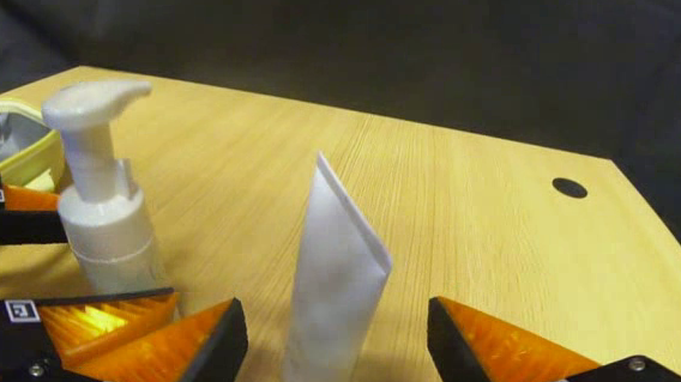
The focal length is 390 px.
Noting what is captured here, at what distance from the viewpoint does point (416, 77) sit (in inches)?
21.00

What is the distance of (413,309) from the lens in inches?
11.13

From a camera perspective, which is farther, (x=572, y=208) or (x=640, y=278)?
(x=572, y=208)

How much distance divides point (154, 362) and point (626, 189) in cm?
61.4

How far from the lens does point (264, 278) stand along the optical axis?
0.296 metres

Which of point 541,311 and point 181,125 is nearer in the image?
point 541,311

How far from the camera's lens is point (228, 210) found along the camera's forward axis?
36.3cm

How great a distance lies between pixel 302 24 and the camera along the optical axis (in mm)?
508

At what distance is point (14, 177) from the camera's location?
0.832 feet

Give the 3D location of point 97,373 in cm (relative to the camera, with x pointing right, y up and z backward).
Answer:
(-7.1, -6.6, -8.8)

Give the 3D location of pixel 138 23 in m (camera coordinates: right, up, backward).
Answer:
(-0.357, 0.321, -0.551)

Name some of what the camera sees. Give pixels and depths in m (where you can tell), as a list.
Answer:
- table (496, 237): 0.367 m
- tube (333, 285)
- pump bottle (101, 189): 0.154 m

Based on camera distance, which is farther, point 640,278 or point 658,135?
point 658,135

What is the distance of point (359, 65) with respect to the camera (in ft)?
1.770

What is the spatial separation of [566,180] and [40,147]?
62.9 cm

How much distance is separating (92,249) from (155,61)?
579 millimetres

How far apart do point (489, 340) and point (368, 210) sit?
10.79 inches

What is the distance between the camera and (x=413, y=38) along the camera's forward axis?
48.9 centimetres
